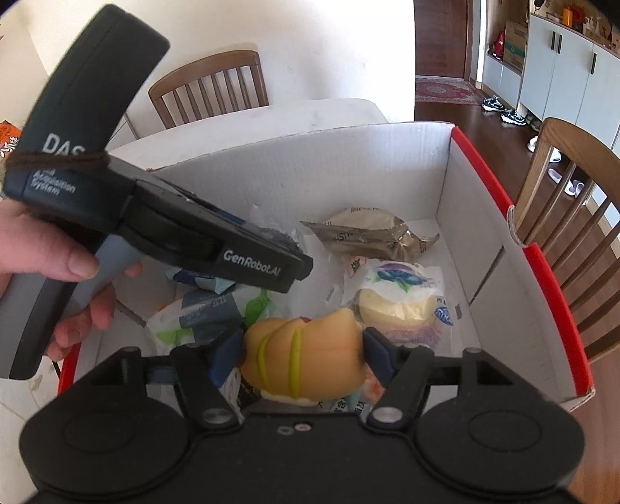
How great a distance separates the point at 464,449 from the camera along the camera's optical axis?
4.1 cm

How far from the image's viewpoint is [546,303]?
105mm

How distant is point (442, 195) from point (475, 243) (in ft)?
0.224

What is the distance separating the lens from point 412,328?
0.178 m

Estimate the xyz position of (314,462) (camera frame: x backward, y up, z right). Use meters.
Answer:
(-0.044, -0.036, 0.002)

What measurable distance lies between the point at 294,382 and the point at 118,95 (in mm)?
129

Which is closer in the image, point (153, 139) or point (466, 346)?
point (466, 346)

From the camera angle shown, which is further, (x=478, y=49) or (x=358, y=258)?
(x=478, y=49)

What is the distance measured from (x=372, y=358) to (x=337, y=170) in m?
0.157

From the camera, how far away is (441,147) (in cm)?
19.8

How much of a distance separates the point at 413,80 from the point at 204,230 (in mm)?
1220

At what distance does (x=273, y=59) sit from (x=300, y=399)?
1.159 meters

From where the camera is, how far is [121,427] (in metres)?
0.045

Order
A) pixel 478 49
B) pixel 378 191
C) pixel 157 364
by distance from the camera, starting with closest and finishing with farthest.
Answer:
pixel 157 364 → pixel 378 191 → pixel 478 49

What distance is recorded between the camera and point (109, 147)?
936 millimetres

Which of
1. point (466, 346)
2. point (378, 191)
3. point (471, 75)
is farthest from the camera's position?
point (471, 75)

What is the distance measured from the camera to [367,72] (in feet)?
3.079

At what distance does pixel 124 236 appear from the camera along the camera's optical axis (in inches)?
3.41

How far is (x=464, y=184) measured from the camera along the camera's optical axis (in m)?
0.185

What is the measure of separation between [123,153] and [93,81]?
579 mm

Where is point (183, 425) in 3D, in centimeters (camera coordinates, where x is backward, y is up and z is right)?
(-5.0, -3.4, -2.5)

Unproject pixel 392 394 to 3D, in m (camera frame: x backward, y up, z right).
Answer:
(-0.065, -0.033, 0.022)

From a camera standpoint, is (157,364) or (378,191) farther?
(378,191)
